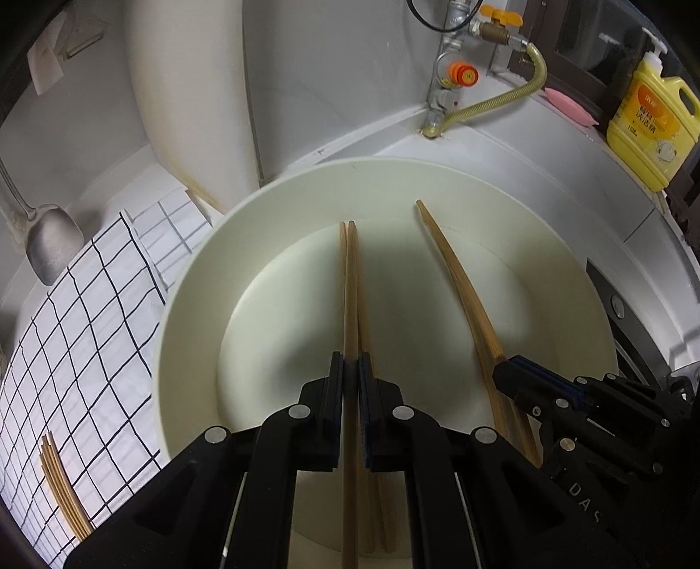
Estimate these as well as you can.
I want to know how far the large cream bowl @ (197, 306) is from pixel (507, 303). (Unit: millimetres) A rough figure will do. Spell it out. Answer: Two hundred twenty-seven millimetres.
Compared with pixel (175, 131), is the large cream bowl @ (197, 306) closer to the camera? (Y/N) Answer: Y.
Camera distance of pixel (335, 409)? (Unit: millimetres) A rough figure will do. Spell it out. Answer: Eighty-three millimetres.
